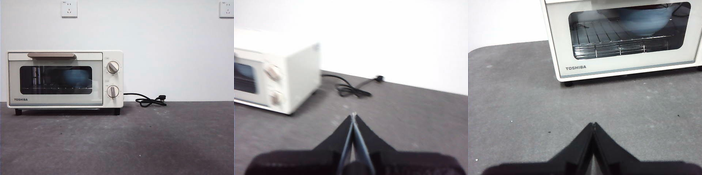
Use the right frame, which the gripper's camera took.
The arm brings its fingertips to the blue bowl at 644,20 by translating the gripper 93 millimetres to the right, 83 millimetres up and 241 millimetres forward.
